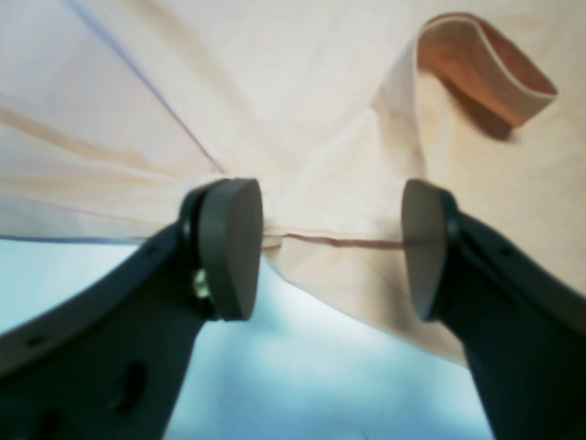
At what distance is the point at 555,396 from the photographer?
53 mm

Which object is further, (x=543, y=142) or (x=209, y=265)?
(x=543, y=142)

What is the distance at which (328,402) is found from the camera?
6.99 inches

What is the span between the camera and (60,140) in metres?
0.225

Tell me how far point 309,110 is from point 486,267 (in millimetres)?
152

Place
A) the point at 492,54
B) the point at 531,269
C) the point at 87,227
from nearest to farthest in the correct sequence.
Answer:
1. the point at 531,269
2. the point at 492,54
3. the point at 87,227

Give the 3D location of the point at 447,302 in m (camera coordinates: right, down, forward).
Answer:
(0.042, 0.023, 0.087)

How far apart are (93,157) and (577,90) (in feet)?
0.942

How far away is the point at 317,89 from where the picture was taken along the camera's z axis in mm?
199

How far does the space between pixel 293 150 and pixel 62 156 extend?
144mm

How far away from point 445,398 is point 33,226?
0.260m

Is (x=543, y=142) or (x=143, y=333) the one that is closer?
(x=143, y=333)

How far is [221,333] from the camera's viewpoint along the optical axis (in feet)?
0.639

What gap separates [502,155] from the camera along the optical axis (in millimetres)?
174

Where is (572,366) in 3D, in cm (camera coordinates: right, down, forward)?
(4.5, 2.4, 4.9)

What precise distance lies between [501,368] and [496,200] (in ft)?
0.428

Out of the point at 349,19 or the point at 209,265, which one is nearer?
the point at 209,265

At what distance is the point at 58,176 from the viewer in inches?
8.68

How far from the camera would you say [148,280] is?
7.4cm

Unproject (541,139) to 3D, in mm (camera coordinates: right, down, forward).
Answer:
(137, -45, 171)

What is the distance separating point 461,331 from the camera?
0.081 m

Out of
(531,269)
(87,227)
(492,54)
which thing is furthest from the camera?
(87,227)

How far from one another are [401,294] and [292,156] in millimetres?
99
